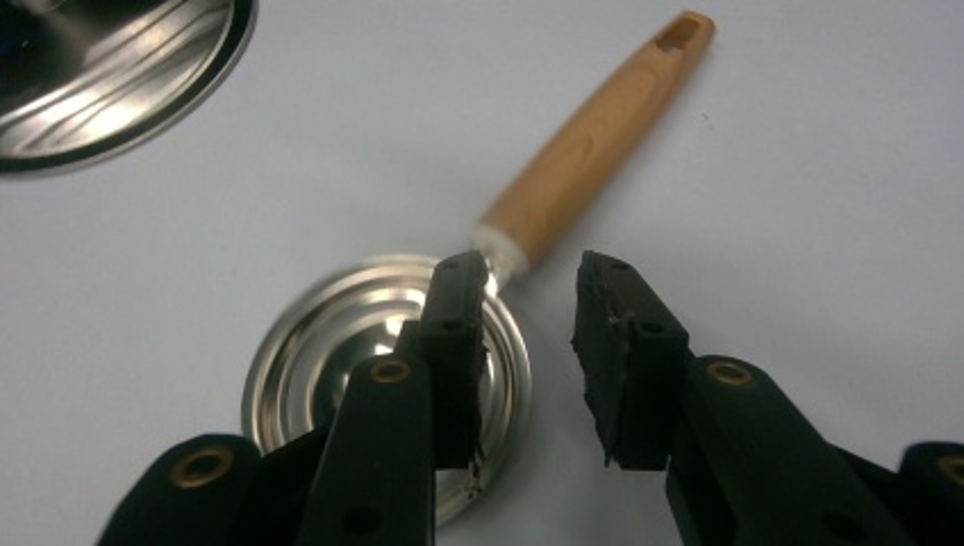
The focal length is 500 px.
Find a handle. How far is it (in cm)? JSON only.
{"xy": [537, 210], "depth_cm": 13.7}
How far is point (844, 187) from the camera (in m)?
0.15
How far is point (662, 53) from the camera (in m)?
0.17
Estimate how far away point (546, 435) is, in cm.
13.0
